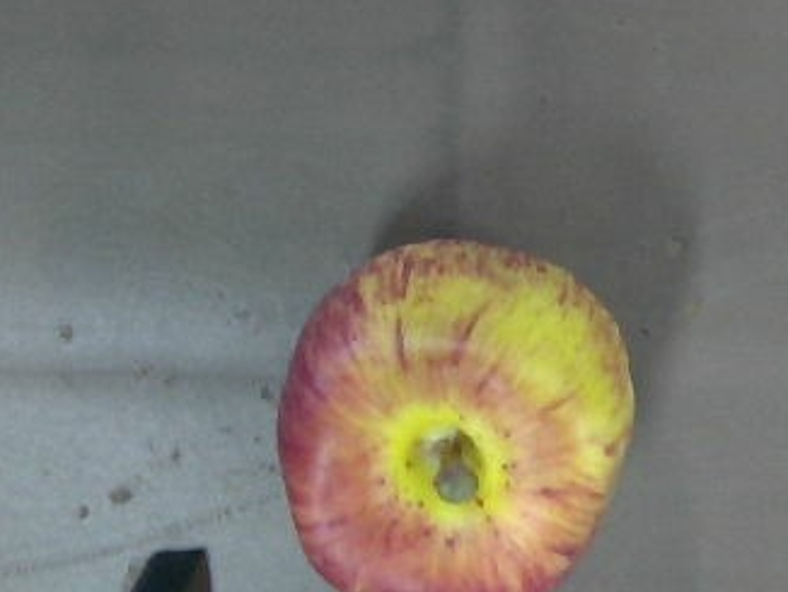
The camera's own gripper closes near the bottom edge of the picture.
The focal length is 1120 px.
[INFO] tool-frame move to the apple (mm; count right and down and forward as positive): (-14, -17, +33)
